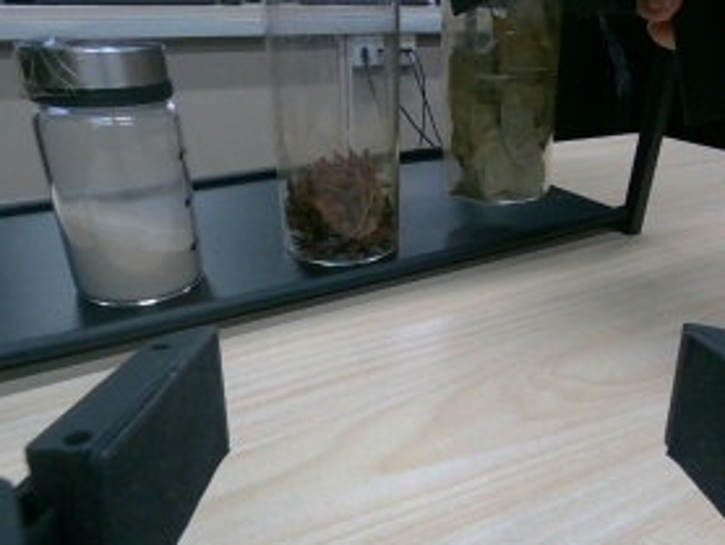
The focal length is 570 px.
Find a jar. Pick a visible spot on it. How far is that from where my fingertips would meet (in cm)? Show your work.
Where the fingertips would meet: at (449, 350), depth ≈ 11.4 cm
Jar: at (100, 89), depth ≈ 21.4 cm
Ahead = object depth − fingertip depth = 21.4 − 11.4 = 10.0 cm
Right of the fingertips ≈ -12.4 cm
Down from the fingertips ≈ -9.3 cm
Total distance = √(ahead² + right² + down²) = √(10.0² + (-12.4)² + (-9.3)²) = 18.4 cm
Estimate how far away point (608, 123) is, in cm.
141.9
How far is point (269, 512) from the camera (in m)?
0.17
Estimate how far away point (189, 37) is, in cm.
140.9
